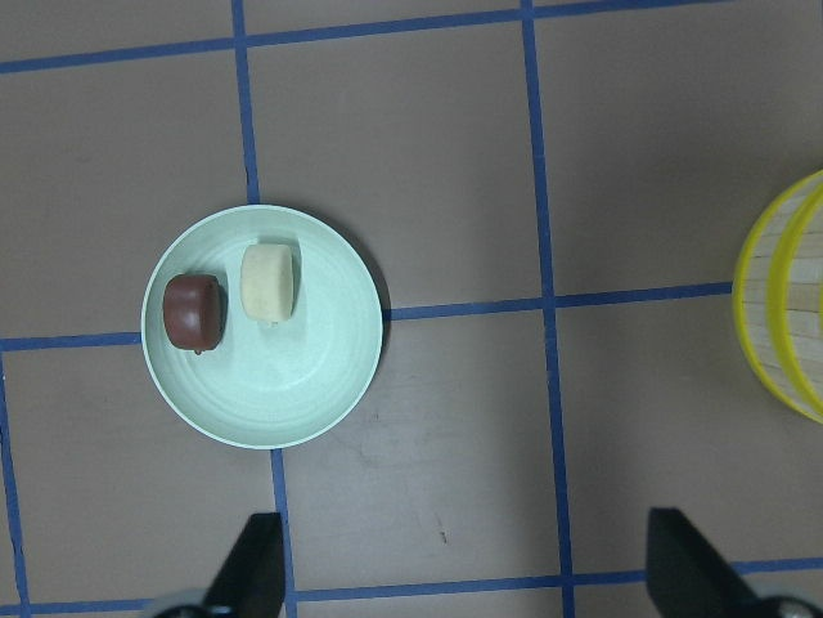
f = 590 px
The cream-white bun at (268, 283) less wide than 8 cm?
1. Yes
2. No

1. Yes

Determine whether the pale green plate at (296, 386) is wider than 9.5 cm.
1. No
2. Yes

2. Yes

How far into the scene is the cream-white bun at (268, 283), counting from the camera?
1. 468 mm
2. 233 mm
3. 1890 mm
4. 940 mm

1. 468 mm

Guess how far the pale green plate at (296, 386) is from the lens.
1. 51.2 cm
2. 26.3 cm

1. 51.2 cm

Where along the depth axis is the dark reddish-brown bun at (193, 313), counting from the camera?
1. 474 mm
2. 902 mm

1. 474 mm

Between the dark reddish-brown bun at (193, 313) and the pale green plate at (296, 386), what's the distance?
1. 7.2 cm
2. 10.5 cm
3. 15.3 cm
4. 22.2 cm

2. 10.5 cm

